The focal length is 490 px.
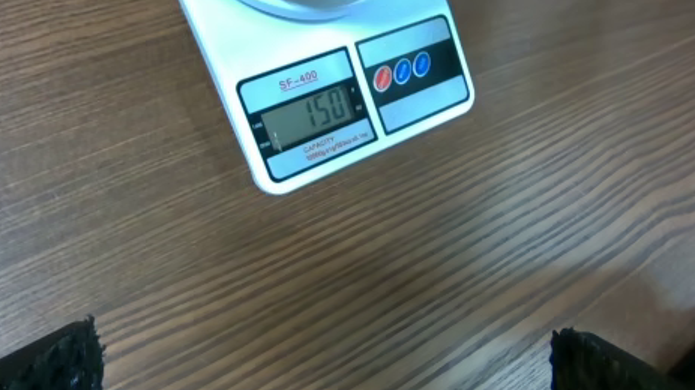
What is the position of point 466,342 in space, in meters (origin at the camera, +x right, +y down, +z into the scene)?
(0.075, 0.093, 0.311)

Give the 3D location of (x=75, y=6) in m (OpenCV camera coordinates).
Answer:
(-0.134, -0.093, 0.234)

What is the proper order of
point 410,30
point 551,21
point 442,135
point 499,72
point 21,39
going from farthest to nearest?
point 551,21 → point 499,72 → point 442,135 → point 410,30 → point 21,39

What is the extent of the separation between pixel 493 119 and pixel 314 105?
5.39 inches

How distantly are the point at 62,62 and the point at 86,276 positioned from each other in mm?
104

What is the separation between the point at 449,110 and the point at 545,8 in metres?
0.135

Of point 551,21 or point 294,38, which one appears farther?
point 551,21

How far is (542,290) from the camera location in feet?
1.109

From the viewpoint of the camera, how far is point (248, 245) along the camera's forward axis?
0.854 feet

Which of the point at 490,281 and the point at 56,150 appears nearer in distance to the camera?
the point at 56,150

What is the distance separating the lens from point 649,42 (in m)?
0.402

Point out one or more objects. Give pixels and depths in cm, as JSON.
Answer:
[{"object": "desk", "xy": [83, 209], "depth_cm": 23.0}, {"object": "scale", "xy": [206, 20], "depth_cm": 23.6}]

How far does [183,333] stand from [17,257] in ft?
0.276

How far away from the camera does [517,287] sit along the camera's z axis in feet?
1.081

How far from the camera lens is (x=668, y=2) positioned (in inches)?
16.36

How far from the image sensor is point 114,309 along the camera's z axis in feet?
0.764

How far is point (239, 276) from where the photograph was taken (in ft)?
0.844

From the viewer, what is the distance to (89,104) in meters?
0.234
